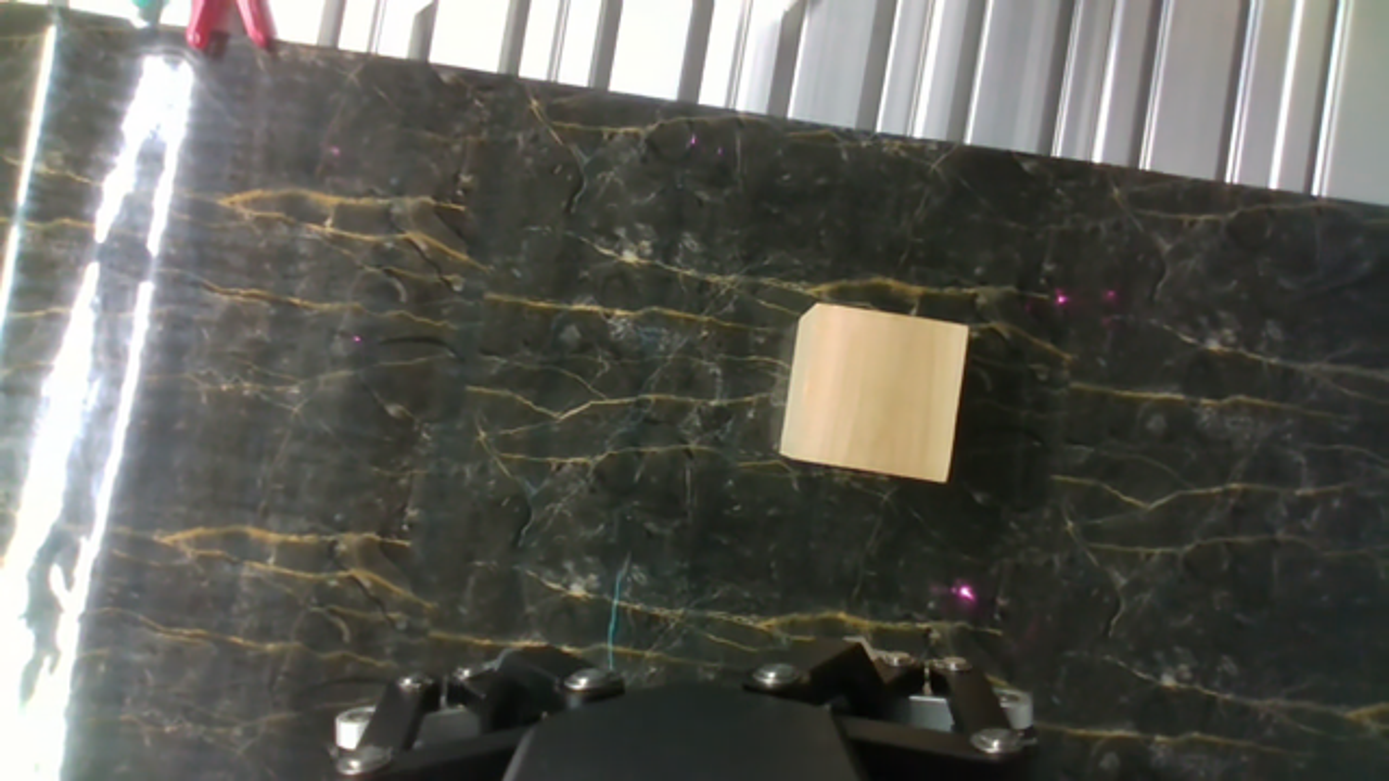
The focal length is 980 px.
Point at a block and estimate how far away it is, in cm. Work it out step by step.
Pixel: (880, 361)
Edges: (862, 470), (885, 314)
Size in the image = sqrt((885 - 862)**2 + (470 - 314)**2) = 158 px
True size ~ 6.0 cm
Depth = focal length * true size / size in the image = 980 * 6.0 / 158 = 37.2 cm
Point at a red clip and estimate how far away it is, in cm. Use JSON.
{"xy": [200, 33], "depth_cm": 42.4}
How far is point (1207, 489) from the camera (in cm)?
42.9
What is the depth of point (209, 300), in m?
0.425
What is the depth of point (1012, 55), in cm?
43.7
